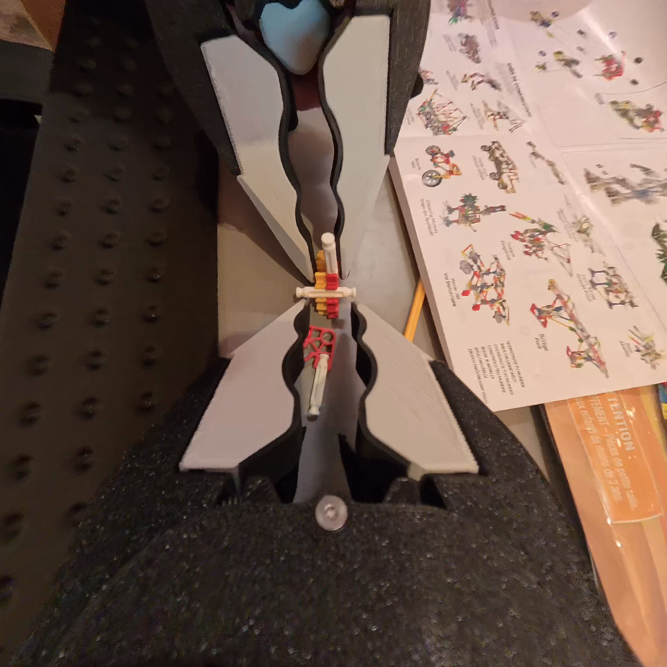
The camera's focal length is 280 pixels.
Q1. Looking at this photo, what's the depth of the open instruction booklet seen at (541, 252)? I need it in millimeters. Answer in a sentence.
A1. From where the picture was taken, the open instruction booklet seen at (541, 252) is about 176 mm away.

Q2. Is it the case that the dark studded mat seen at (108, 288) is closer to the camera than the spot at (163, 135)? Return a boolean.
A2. true

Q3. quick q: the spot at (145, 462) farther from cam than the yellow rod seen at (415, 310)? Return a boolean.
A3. false

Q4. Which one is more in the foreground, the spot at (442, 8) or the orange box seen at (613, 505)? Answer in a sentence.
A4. Depth-wise, of the spot at (442, 8) and the orange box seen at (613, 505), the nearer is the orange box seen at (613, 505).

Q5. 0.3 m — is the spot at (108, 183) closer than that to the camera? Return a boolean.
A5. true

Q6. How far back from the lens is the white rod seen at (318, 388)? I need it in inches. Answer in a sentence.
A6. Relative to the camera, the white rod seen at (318, 388) sits at a depth of 5.9 in.

